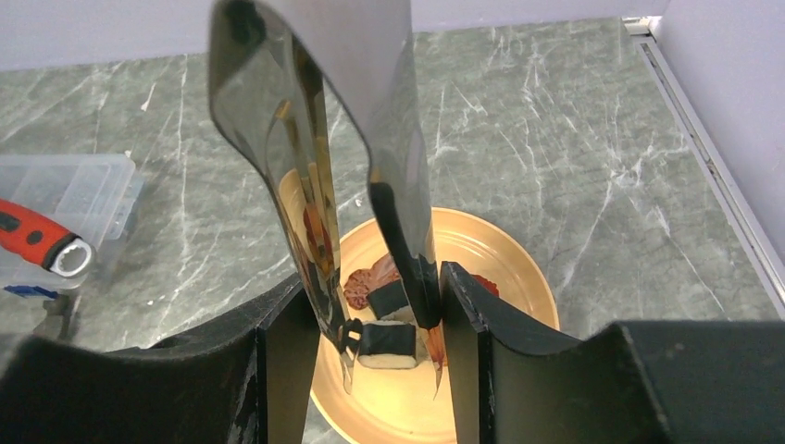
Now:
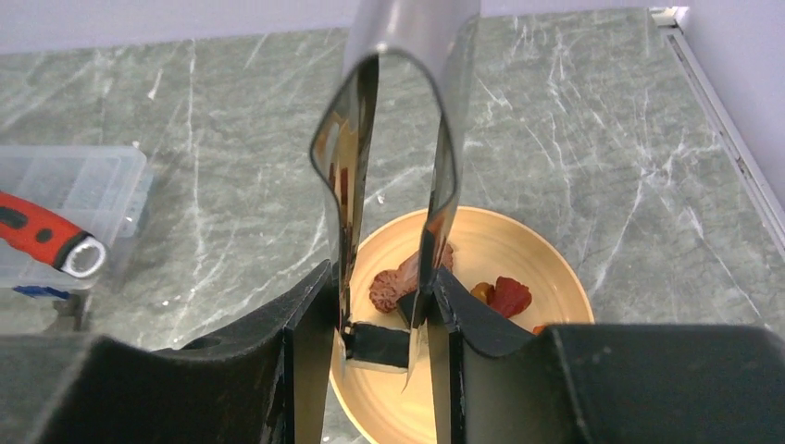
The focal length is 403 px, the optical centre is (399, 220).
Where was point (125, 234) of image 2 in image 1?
[112, 236]
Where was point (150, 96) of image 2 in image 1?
[143, 108]
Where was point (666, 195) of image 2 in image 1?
[634, 195]
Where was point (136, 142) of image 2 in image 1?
[128, 152]
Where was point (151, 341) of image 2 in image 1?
[135, 339]
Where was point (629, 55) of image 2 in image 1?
[602, 62]
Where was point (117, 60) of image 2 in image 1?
[113, 75]
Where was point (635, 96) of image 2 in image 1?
[607, 101]
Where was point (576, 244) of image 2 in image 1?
[546, 243]
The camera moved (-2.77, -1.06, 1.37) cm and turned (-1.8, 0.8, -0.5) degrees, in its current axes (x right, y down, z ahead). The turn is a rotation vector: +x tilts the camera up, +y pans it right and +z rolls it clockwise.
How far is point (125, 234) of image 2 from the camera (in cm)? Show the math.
Match in image 1: (112, 236)
Lens distortion: small
Corrected for the turn = (112, 236) rotated by (1.8, -0.8, 0.5) degrees = (104, 221)
Parallax in x = 104 - 125 = -21 px
Pixels from centre = 104 - 399 = -295 px
Depth = (focal length * move right - pixels from centre * move ahead) / parallax = (403 * (-2.77) - (-295) * 1.37) / (-21) = (-1116.31 - (-404.15)) / (-21) = -712.16 / (-21) = 33.9 cm
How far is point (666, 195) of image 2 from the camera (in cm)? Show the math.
Match in image 1: (634, 195)
Lens distortion: small
Corrected for the turn = (634, 195) rotated by (1.8, -0.8, 0.5) degrees = (627, 185)
Parallax in x = 627 - 666 = -39 px
Pixels from centre = 627 - 399 = 228 px
Depth = (focal length * move right - pixels from centre * move ahead) / parallax = (403 * (-2.77) - 228 * 1.37) / (-39) = (-1116.31 - 312.36) / (-39) = -1428.67 / (-39) = 36.6 cm
